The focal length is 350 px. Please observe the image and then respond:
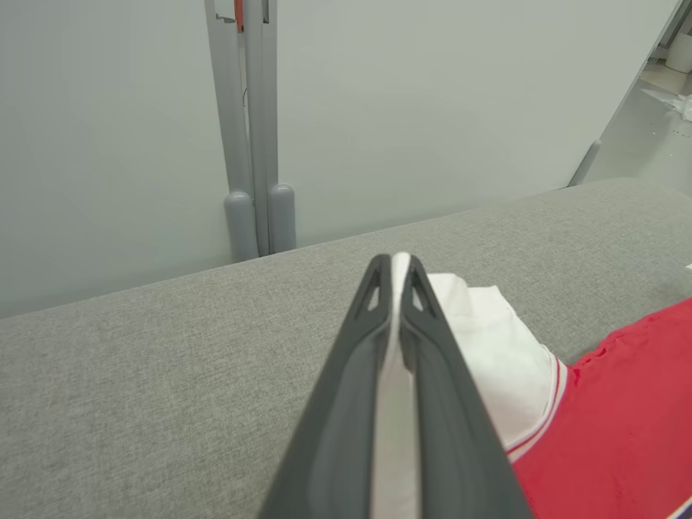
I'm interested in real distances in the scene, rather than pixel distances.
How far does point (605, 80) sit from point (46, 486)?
3.602ft

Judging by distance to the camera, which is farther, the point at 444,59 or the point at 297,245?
the point at 297,245

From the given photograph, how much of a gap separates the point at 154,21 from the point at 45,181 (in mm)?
219

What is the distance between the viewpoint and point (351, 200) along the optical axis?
0.655 metres

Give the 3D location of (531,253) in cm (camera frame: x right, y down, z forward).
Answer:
(17.0, -0.6, 30.5)

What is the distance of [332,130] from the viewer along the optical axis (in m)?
0.540

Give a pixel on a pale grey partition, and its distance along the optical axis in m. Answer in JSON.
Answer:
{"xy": [428, 94], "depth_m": 0.570}

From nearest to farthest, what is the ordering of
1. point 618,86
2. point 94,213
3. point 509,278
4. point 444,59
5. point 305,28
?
point 509,278, point 305,28, point 94,213, point 444,59, point 618,86

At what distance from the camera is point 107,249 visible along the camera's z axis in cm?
50.9

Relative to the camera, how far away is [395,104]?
55.6 cm

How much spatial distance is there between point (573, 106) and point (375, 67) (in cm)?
57.6

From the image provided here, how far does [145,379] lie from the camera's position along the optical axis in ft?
0.635

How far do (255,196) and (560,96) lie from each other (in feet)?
2.278

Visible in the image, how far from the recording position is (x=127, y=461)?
163mm

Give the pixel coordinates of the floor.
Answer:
(651, 137)

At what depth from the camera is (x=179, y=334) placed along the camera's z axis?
21.7 centimetres

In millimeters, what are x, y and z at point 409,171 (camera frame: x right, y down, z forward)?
(123, -172, 668)

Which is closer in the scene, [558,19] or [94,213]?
[94,213]

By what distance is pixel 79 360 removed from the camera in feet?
0.661
